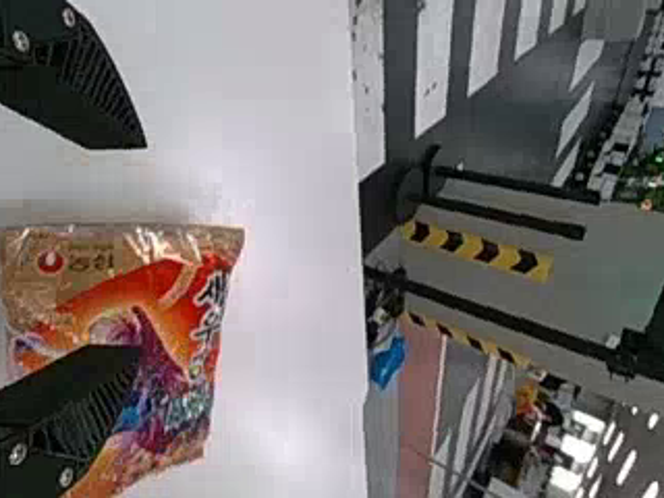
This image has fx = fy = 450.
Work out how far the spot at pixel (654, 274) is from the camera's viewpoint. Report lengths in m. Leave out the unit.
2.168
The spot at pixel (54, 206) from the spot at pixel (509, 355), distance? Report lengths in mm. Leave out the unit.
2708
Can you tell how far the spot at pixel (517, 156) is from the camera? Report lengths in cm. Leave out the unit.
454.9
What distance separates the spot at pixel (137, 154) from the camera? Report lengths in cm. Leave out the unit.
30.5
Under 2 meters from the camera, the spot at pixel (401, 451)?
Nope
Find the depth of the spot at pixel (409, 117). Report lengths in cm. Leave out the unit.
233.8
